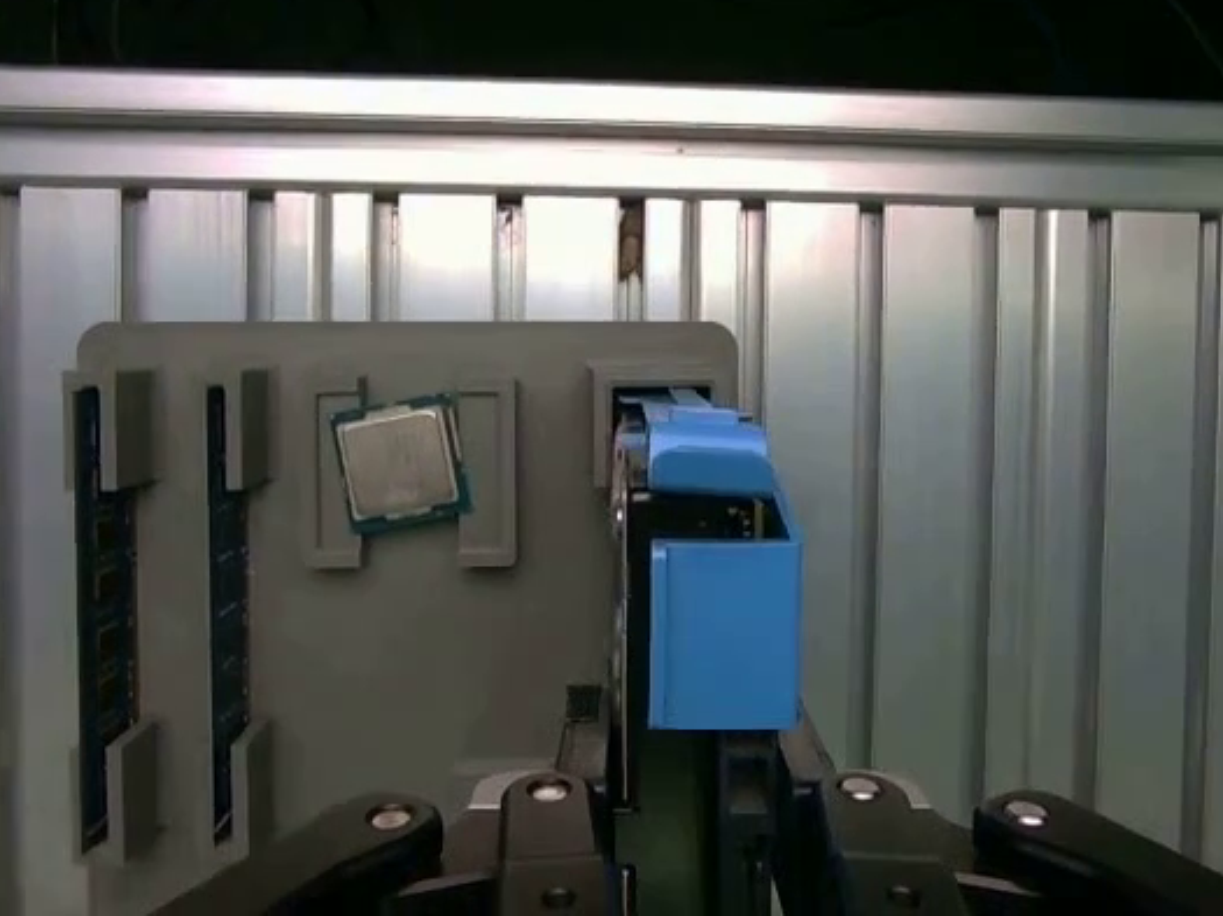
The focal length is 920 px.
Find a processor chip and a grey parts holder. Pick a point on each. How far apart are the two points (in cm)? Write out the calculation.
Processor chip: pixel (399, 448), depth ≈ 27.7 cm
Grey parts holder: pixel (404, 660), depth ≈ 29.1 cm
Offset in the image plane ≈ 6.8 cm
Depth offset = 29.1 − 27.7 = 1.4 cm
Straight-line distance = √(offset in the image plane² + depth offset²) = √(6.8² + 1.4²) = 6.9 cm
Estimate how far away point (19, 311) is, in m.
0.291
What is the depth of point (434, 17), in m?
1.078
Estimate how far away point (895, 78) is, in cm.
111.6
